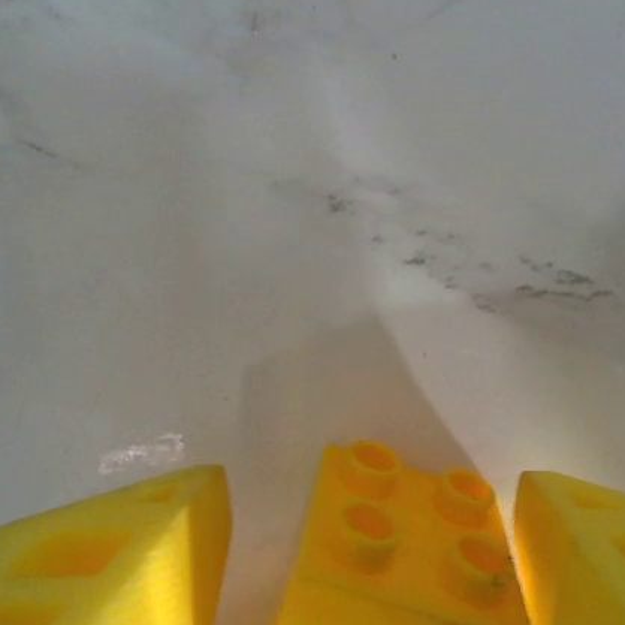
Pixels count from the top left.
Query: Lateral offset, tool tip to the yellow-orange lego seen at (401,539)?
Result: Right 0.004 m.
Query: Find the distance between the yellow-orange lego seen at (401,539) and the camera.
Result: 0.084 m.
